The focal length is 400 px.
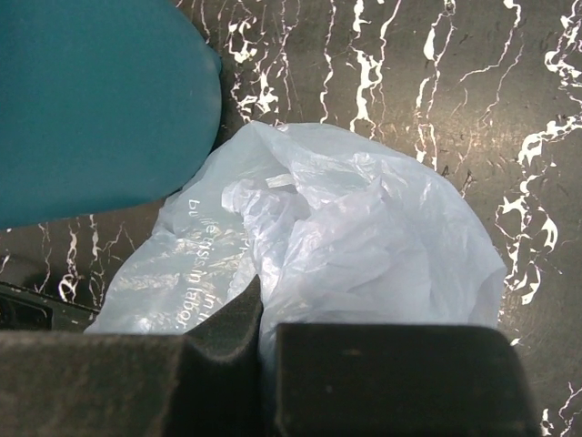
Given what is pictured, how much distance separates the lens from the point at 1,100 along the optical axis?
6.67 inches

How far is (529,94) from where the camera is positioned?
329mm

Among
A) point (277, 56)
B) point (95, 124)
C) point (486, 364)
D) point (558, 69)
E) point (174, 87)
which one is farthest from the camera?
point (277, 56)

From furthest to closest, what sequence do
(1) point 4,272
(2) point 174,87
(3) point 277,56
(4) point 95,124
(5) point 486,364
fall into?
(1) point 4,272, (3) point 277,56, (2) point 174,87, (4) point 95,124, (5) point 486,364

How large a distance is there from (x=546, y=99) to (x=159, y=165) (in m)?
0.326

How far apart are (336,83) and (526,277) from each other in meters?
0.248

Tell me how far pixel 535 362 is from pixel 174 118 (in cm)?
37.5

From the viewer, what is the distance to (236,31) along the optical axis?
40.2cm

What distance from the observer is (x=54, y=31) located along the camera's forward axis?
0.607ft

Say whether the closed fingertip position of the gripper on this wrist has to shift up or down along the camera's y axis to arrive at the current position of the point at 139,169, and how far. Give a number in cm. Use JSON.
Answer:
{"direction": "up", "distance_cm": 5.6}

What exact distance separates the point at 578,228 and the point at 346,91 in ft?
0.777

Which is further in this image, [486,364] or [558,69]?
[558,69]

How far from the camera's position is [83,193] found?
0.263m

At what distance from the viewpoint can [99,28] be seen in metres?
0.214

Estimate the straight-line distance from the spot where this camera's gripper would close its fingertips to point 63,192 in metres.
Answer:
0.169

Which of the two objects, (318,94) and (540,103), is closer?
(540,103)

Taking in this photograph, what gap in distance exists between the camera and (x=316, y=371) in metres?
0.032

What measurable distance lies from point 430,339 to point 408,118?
0.355 meters

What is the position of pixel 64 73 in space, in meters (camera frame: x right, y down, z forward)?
(-0.112, -0.071, 0.195)

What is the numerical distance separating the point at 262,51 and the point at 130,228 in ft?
0.811

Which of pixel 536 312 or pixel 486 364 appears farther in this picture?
pixel 536 312

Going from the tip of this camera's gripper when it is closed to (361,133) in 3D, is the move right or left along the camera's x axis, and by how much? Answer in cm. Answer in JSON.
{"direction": "right", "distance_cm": 7.1}

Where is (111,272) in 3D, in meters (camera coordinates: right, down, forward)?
(-0.216, 0.065, 0.476)

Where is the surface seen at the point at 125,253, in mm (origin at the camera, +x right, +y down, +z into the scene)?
(-194, 41, 467)

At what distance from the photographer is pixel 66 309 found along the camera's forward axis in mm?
503

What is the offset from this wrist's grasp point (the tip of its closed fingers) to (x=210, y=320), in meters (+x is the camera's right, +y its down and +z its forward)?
(-0.014, 0.004, -0.060)

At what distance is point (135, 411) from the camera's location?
29mm
